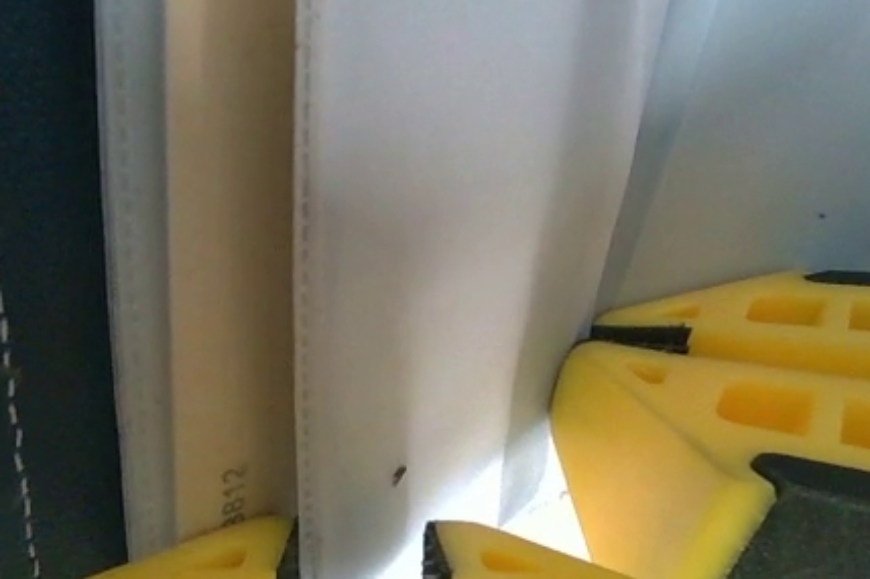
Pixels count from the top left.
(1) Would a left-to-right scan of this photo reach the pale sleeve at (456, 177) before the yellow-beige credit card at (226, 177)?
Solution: no
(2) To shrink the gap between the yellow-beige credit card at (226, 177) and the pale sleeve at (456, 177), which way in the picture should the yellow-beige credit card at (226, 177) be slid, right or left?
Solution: right
